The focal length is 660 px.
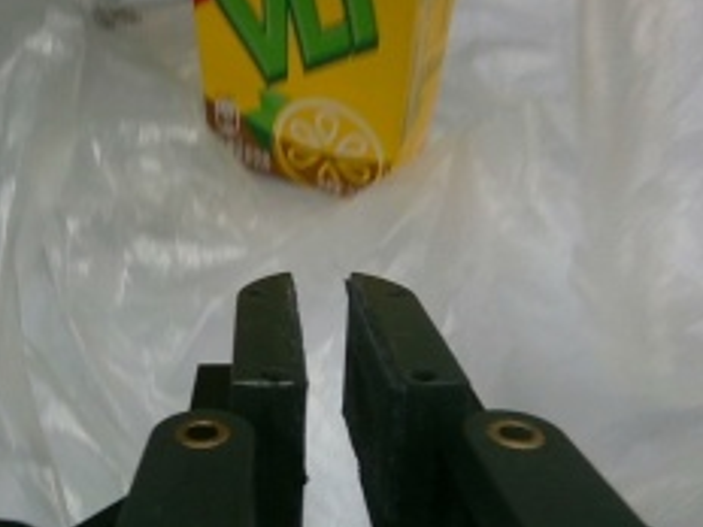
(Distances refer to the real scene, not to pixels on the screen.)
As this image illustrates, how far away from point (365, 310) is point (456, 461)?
0.096 feet

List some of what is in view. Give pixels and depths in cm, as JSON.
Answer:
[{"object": "carton", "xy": [322, 46], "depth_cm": 17.6}]

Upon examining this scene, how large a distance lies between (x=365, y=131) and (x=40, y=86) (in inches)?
5.18

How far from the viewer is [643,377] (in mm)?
164

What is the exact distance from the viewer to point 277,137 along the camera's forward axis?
0.662 ft

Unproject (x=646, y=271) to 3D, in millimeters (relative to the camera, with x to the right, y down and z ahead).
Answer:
(78, 2, 188)

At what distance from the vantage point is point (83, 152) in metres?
0.21

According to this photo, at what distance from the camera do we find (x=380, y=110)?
0.18 metres

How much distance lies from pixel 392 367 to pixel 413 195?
130 mm

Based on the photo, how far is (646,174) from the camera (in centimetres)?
21.5

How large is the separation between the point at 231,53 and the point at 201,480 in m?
0.15

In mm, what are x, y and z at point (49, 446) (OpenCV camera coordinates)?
(-69, 42, 143)

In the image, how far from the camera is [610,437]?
0.501ft

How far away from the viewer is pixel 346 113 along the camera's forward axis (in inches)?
7.29

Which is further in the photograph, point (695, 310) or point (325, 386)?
point (695, 310)

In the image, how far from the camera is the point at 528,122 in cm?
23.0

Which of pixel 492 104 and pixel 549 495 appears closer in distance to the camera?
pixel 549 495

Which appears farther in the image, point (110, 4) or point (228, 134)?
point (110, 4)
